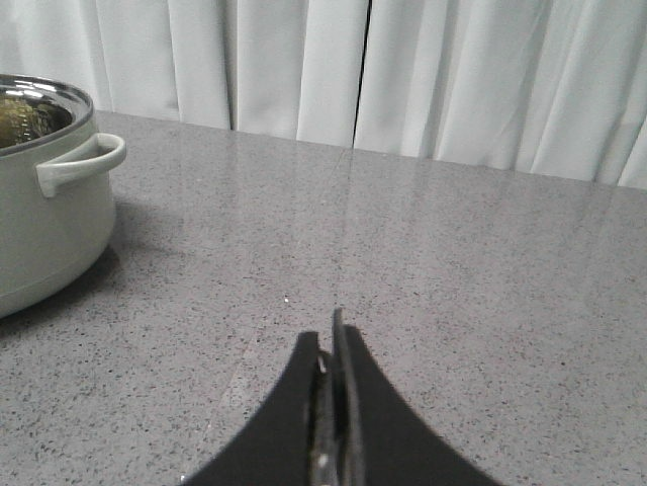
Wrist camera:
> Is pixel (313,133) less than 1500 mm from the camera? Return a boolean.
True
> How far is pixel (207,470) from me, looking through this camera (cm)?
6.5 cm.
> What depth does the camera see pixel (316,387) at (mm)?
88 mm.
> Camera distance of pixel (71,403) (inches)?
12.5 in.
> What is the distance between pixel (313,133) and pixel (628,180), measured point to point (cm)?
46.3 cm.
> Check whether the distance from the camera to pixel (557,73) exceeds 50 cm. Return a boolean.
True
